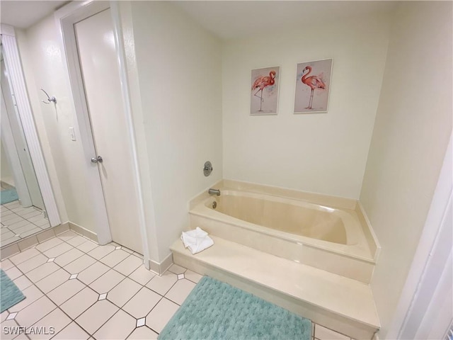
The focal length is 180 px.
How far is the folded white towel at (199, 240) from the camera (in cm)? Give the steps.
Edge pixels: (184, 245), (208, 233)
Real size ≈ 24.4 cm
Apparent size = √((208 - 184)² + (245 - 233)²) = 27 px
Depth = focal length · real size / apparent size = 180 · 24.4 / 27 = 162.7 cm
